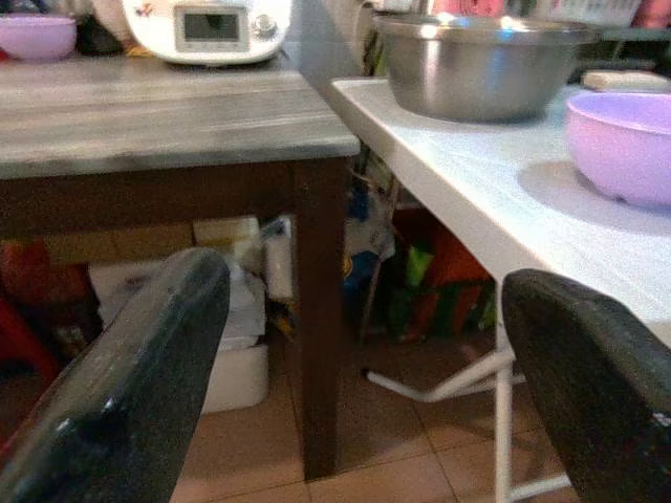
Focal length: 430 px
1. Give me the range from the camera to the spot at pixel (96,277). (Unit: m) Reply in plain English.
Close to 0.92 metres.
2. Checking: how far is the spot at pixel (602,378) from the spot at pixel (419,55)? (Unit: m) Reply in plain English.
Around 0.49 metres.
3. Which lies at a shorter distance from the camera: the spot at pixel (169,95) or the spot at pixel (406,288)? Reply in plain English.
The spot at pixel (169,95) is in front.
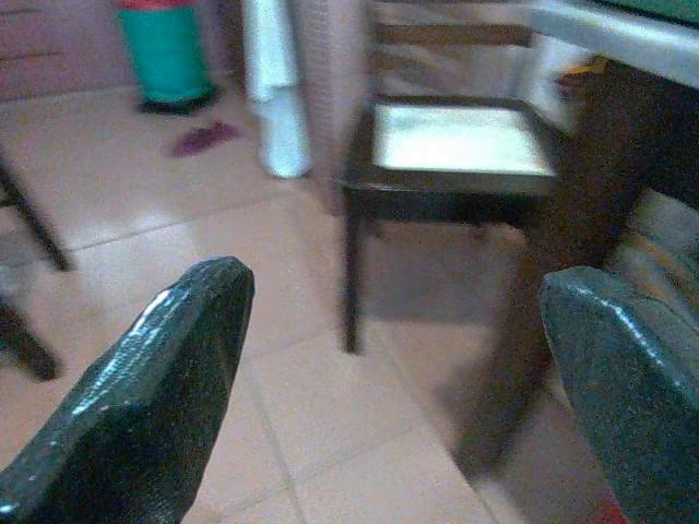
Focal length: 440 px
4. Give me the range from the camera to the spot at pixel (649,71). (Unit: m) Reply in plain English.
Close to 0.28 metres.
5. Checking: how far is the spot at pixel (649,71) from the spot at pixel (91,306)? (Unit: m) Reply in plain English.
Around 1.12 metres.
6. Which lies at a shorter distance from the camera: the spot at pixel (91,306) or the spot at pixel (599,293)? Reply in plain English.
The spot at pixel (599,293) is in front.
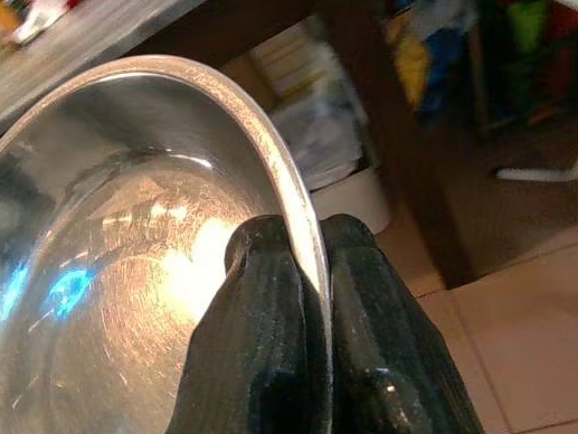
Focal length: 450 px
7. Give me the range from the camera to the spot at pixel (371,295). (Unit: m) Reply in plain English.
Close to 0.07 metres.
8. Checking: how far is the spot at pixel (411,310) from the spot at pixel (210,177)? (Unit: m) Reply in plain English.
Around 0.09 metres.
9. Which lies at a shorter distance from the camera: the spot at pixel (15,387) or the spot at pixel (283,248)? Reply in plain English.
The spot at pixel (283,248) is in front.
